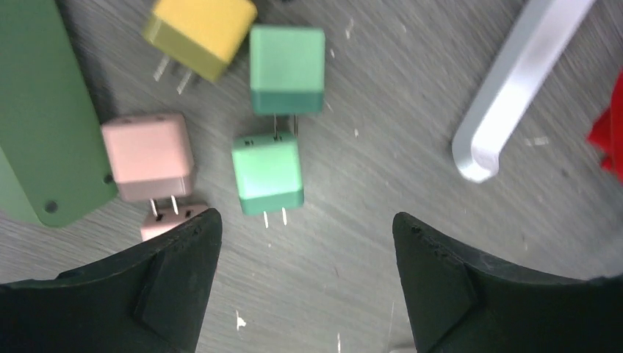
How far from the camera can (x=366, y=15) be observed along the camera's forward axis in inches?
7.56

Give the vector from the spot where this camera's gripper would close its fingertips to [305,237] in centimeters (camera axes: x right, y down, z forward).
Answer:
(-0.2, 2.8, 10.1)

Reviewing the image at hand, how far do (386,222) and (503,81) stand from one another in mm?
131

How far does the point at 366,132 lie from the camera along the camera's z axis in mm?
224

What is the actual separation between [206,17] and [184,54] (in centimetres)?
2.0

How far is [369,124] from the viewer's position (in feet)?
0.73

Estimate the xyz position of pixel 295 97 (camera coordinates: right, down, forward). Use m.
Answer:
(-0.009, -0.045, 0.177)

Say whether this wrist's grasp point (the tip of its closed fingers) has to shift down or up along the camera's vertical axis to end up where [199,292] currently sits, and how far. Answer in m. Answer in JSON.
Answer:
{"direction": "down", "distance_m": 0.025}

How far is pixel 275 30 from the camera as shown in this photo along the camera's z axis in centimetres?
16.3

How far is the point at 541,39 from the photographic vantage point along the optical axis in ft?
0.65

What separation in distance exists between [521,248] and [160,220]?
1.063 feet

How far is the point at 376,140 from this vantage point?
22.8cm

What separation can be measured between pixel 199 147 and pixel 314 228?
0.10m

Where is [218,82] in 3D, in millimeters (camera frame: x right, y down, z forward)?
(-56, -58, 190)

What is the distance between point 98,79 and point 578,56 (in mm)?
325

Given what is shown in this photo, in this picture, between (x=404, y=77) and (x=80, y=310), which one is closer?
(x=80, y=310)

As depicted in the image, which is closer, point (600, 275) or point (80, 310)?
point (80, 310)

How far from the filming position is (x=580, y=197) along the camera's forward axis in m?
0.30

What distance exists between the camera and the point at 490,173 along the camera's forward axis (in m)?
0.22

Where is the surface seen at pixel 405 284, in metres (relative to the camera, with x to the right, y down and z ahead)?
(0.038, 0.043, 0.129)

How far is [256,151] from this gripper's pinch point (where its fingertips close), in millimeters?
58

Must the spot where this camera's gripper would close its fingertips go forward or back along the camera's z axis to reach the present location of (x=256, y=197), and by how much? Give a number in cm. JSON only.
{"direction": "forward", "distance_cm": 4.6}

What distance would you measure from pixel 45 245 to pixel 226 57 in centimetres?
17.9

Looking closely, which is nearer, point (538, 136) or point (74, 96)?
point (74, 96)

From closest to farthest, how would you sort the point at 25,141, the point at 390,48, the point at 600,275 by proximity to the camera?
the point at 25,141
the point at 390,48
the point at 600,275

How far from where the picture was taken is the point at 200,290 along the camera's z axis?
0.12 meters

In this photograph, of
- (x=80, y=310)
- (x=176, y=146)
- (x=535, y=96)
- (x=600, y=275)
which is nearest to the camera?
(x=80, y=310)
